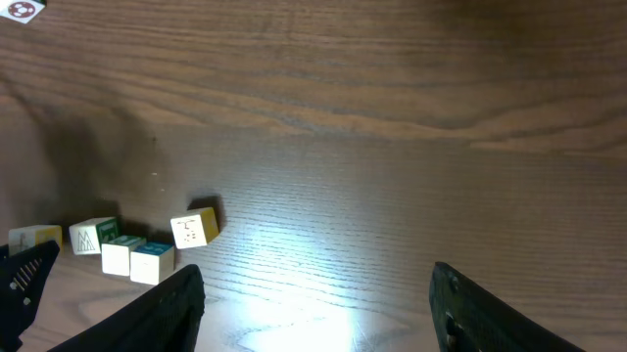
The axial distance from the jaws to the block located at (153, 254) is 173 millimetres.
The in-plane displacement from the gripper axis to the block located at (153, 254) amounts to 153 millimetres left and 126 millimetres down.
